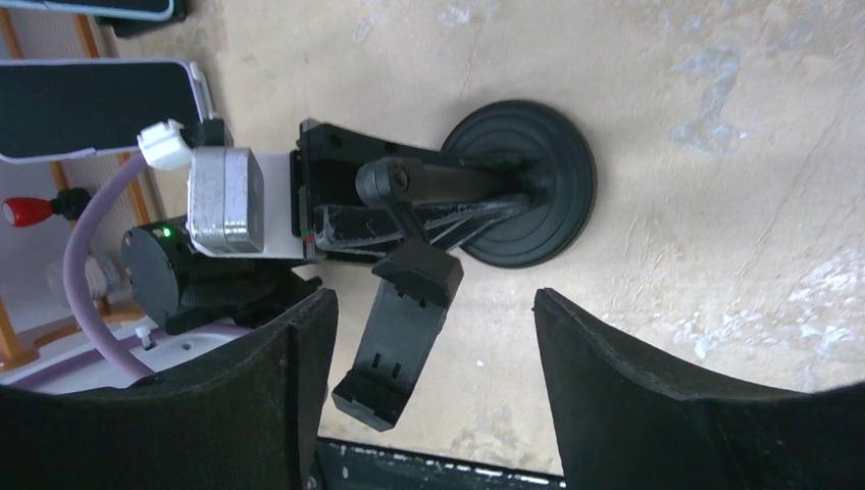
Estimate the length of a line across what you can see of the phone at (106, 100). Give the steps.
Physical size: about 7.9 cm
Edges: (106, 58), (107, 153)
Size in the image = sqrt((107 - 106)^2 + (153 - 58)^2) = 95 px
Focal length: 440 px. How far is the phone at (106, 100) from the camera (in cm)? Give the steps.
Distance from the camera = focal length * physical size / size in the image = 440 * 7.9 / 95 = 36.6 cm
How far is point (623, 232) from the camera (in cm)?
28.5
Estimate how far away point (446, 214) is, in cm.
25.0
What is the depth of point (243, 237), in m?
0.187
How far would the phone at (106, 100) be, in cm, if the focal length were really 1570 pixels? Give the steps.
Distance from the camera = focal length * physical size / size in the image = 1570 * 7.9 / 95 = 130.6 cm
